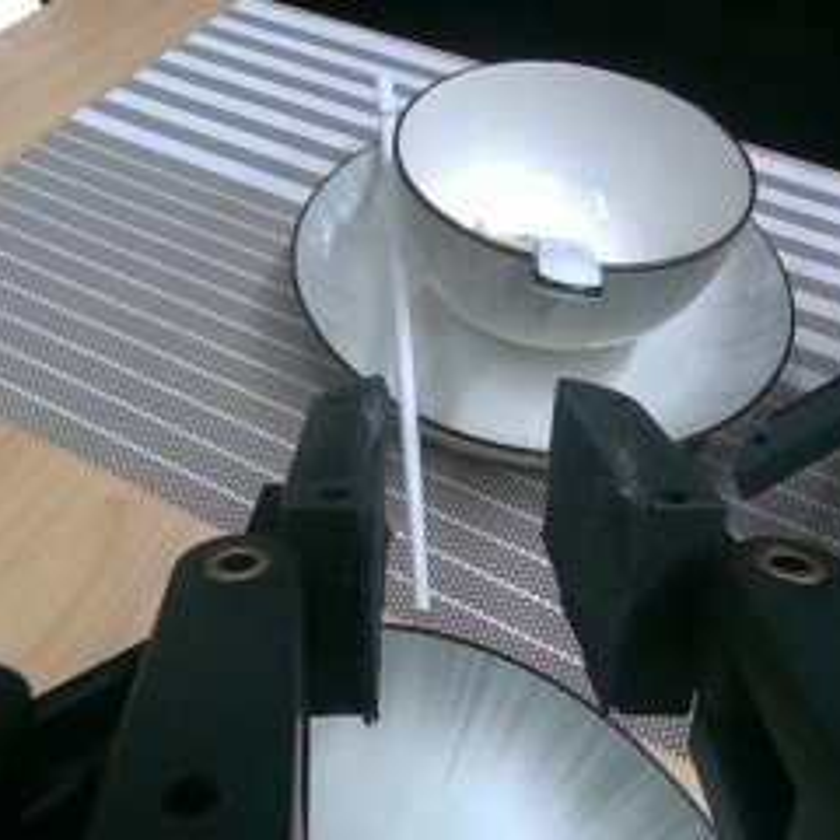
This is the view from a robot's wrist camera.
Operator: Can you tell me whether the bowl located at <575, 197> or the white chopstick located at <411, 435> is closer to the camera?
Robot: white chopstick
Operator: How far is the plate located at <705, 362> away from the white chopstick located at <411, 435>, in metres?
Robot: 0.125
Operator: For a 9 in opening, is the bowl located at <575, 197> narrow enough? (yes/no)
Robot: yes
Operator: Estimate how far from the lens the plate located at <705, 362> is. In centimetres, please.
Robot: 27.5
